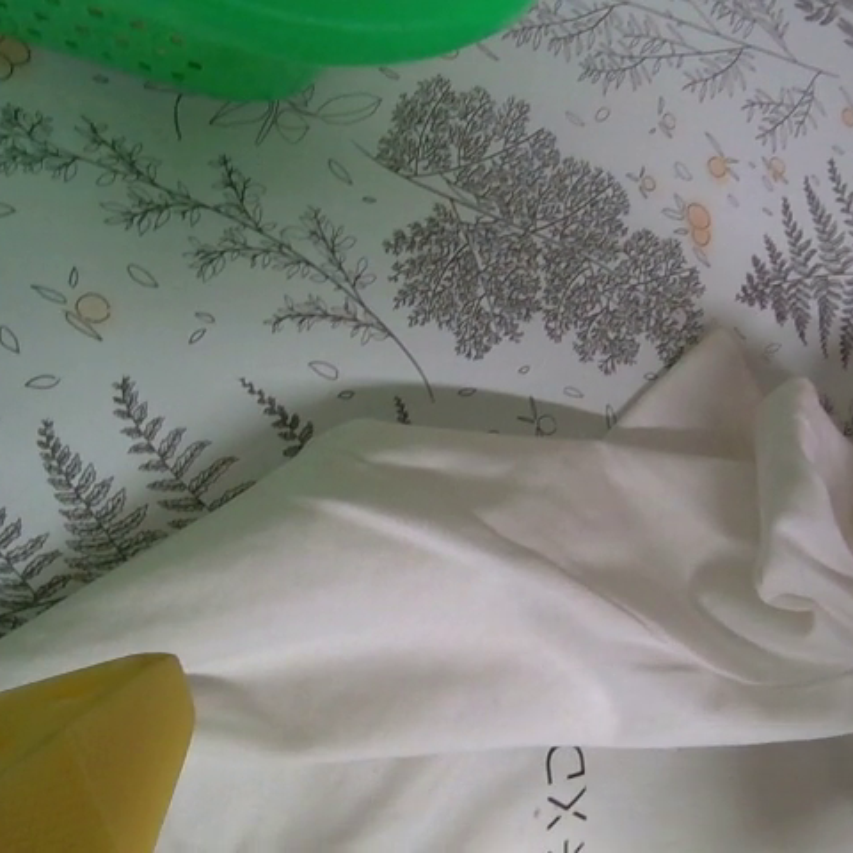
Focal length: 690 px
(1) If you covered the left half of this photo with your hand, would most of the basket at (286, 31) still be visible?
Solution: No.
(2) In a list sorted by decreasing x-coordinate, would an object exactly at the image centre come after or before the basket at (286, 31)?
Solution: Before.
